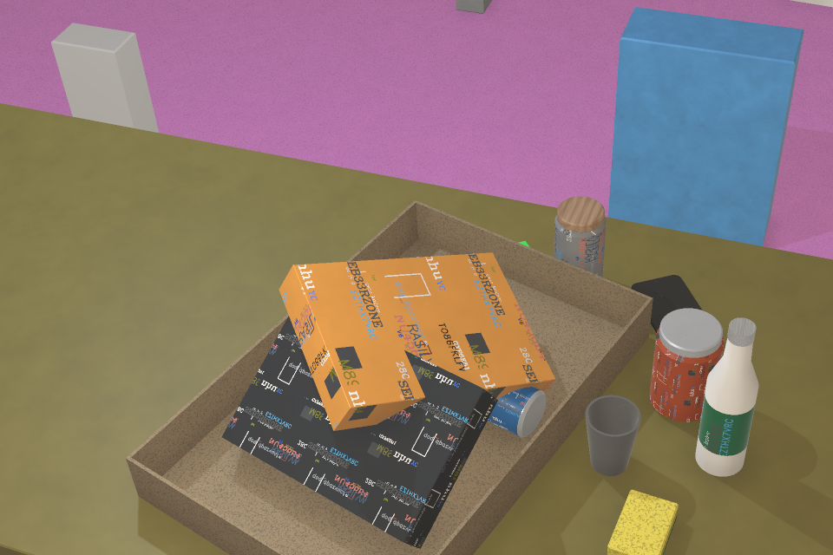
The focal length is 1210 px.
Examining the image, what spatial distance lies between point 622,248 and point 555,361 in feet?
0.864

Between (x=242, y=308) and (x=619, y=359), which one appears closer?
(x=619, y=359)

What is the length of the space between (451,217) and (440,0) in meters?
2.459

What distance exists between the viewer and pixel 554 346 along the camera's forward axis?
1.682 m

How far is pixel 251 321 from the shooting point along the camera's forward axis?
5.767 feet

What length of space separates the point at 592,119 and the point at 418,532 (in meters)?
2.304

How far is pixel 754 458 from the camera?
1522 mm

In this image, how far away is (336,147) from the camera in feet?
11.472

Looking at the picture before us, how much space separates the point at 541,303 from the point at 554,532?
400 mm

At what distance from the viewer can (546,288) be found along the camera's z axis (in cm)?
175.5

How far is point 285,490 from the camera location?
152.0 cm

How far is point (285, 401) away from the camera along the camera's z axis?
59.60 inches

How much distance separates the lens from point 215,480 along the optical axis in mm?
1538

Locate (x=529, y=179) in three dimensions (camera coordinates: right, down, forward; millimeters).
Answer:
(312, -269, 3335)

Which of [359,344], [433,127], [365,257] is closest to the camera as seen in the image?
[359,344]

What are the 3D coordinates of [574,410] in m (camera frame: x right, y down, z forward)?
(0.202, 0.170, 1.546)
